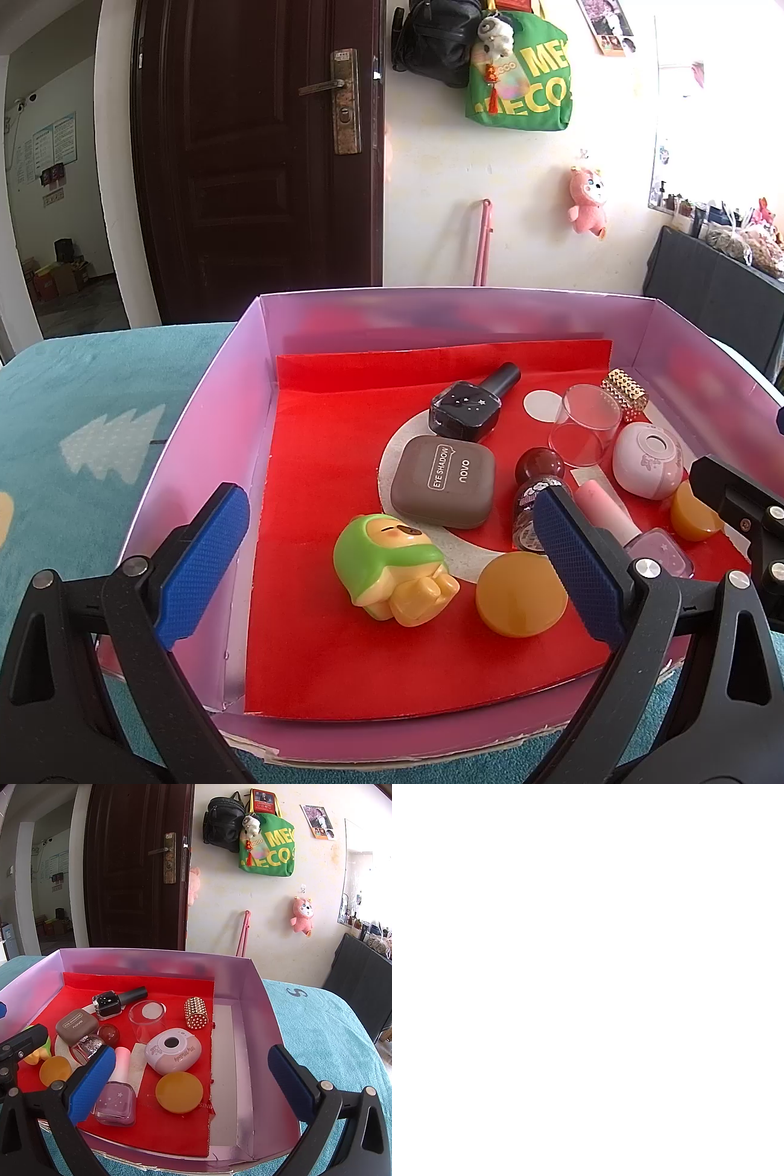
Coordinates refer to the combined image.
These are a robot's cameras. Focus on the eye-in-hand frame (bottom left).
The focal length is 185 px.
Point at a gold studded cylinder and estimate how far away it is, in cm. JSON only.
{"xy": [196, 1013], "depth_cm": 20.2}
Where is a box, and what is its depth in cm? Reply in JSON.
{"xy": [260, 1025], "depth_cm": 16.7}
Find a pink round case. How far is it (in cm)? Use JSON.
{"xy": [173, 1054], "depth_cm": 15.3}
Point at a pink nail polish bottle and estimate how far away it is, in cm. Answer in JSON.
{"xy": [116, 1101], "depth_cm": 11.7}
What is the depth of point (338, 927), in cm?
94.4
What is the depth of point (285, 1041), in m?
0.201
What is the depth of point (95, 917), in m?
1.066
